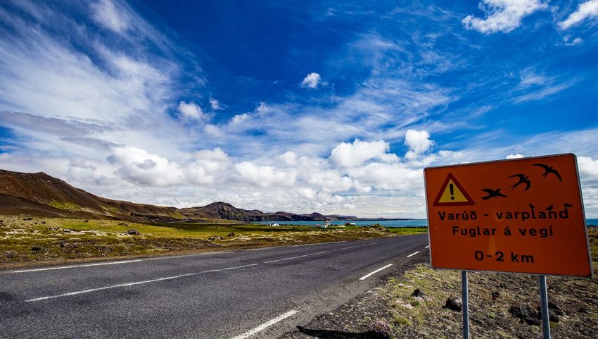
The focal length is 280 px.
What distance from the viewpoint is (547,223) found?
4027 millimetres

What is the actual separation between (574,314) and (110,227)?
237 ft

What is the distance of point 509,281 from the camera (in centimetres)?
1323

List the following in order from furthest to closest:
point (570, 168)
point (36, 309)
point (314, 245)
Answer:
point (314, 245) → point (36, 309) → point (570, 168)

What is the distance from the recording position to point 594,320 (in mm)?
8117

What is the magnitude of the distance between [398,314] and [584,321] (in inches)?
231

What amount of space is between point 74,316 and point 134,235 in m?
39.3

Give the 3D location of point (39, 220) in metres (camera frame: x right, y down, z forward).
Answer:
(-57.77, 11.44, 63.44)

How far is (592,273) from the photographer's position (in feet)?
11.7

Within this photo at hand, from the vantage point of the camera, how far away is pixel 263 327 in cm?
563

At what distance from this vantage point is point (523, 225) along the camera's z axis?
420 cm

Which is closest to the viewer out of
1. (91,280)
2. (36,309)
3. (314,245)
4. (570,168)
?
(570,168)

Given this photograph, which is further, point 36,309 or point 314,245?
point 314,245

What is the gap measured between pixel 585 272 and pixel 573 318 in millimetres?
6677

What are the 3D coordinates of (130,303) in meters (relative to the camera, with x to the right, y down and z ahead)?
(-4.01, 3.18, 6.77)

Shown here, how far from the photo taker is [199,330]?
534cm

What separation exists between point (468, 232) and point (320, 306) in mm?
4249

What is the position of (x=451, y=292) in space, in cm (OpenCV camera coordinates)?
(526, 425, 983)

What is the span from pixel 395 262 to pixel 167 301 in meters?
13.3

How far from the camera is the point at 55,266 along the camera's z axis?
11.2 metres

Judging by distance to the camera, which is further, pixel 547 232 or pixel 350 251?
pixel 350 251

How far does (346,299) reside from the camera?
8.07m
